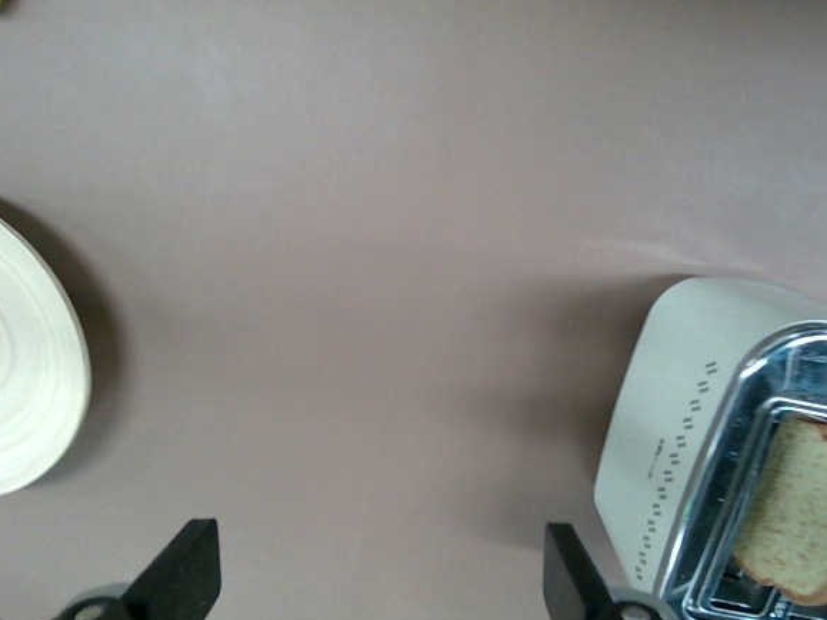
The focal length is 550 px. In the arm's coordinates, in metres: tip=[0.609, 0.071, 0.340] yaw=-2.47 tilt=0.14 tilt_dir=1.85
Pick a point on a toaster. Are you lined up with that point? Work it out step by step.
Toaster: at (663, 419)
Spot straight below the gripper: (428, 306)
Gap right in the image ~ 0.172 m
Gap up in the image ~ -0.060 m
Image right, in the arm's axes = (cos(yaw), sin(yaw)) = (cos(-2.47), sin(-2.47)) = (-0.783, -0.622)
Image up, in the arm's axes = (-sin(yaw), cos(yaw)) = (0.622, -0.783)
Move = gap right * image right + gap up * image up = 0.172 * (-0.783, -0.622) + (-0.060) * (0.622, -0.783) = (-0.172, -0.060) m
Target = tip + move = (0.609, 0.071) + (-0.172, -0.060) = (0.437, 0.011) m
Length of the move = sqrt((-0.172)**2 + (-0.060)**2) = 0.182 m
Lined up (within 0.02 m)? 0.182 >= 0.02, so no
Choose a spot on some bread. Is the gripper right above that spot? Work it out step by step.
Bread: at (809, 516)
Spot straight below the gripper: (428, 306)
Gap right in the image ~ 0.224 m
Gap up in the image ~ -0.082 m
Image right, in the arm's axes = (cos(yaw), sin(yaw)) = (cos(-2.47), sin(-2.47)) = (-0.783, -0.622)
Image up, in the arm's axes = (-sin(yaw), cos(yaw)) = (0.622, -0.783)
Move = gap right * image right + gap up * image up = 0.224 * (-0.783, -0.622) + (-0.082) * (0.622, -0.783) = (-0.226, -0.075) m
Target = tip + move = (0.609, 0.071) + (-0.226, -0.075) = (0.383, -0.004) m
Length of the move = sqrt((-0.226)**2 + (-0.075)**2) = 0.238 m
Lined up (within 0.02 m)? 0.238 >= 0.02, so no
